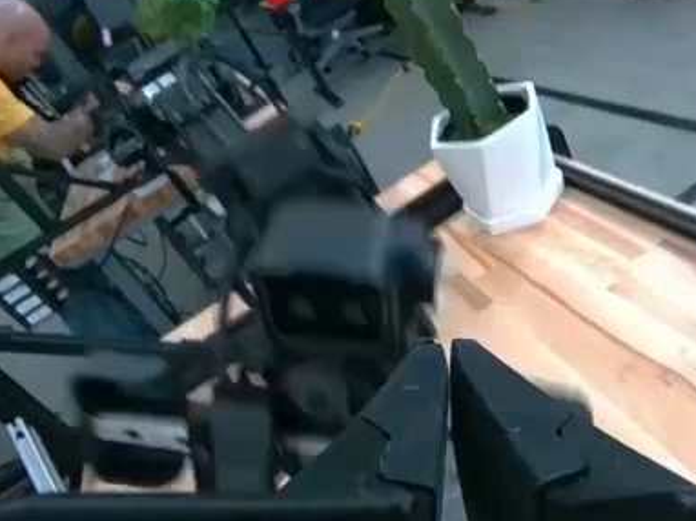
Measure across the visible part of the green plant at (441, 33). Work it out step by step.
Actual span: about 6.0 cm
Edges: (410, 50), (460, 23)
Span in the image = sqrt((460 - 410)^2 + (50 - 23)^2) = 57 px
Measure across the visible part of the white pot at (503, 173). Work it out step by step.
Actual span: about 12.7 cm
Edges: (447, 178), (549, 144)
Span in the image = sqrt((549 - 447)^2 + (178 - 144)^2) = 108 px
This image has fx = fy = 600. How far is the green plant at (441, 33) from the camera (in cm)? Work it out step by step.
Distance = focal length * actual span / span in the image = 600 * 6.0 / 57 = 63.2 cm
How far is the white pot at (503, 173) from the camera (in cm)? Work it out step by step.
Distance = focal length * actual span / span in the image = 600 * 12.7 / 108 = 70.6 cm
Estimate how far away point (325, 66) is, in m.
5.032
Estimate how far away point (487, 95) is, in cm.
67.8
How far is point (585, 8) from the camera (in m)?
3.663
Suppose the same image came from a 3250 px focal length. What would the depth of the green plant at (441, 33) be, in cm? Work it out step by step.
Distance = focal length * actual span / span in the image = 3250 * 6.0 / 57 = 342.1 cm
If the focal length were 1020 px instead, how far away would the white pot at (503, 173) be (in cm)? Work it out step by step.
Distance = focal length * actual span / span in the image = 1020 * 12.7 / 108 = 119.9 cm
